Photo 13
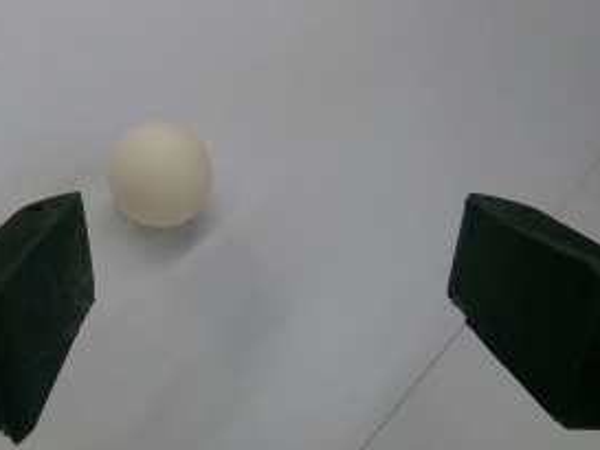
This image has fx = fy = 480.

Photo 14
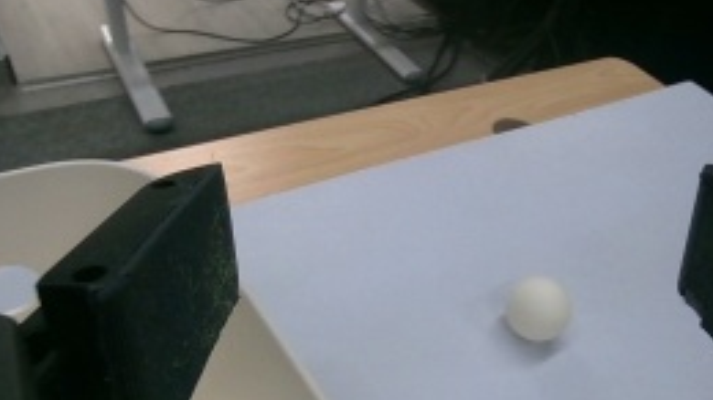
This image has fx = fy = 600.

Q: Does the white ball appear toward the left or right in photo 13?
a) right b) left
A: b
